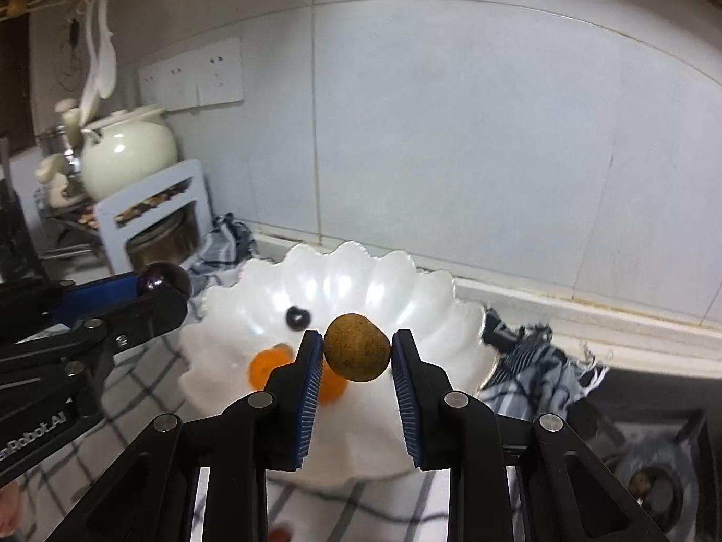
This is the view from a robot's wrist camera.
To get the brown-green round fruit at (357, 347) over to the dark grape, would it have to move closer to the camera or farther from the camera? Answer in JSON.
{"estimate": "farther"}

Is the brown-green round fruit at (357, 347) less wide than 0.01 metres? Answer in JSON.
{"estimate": false}

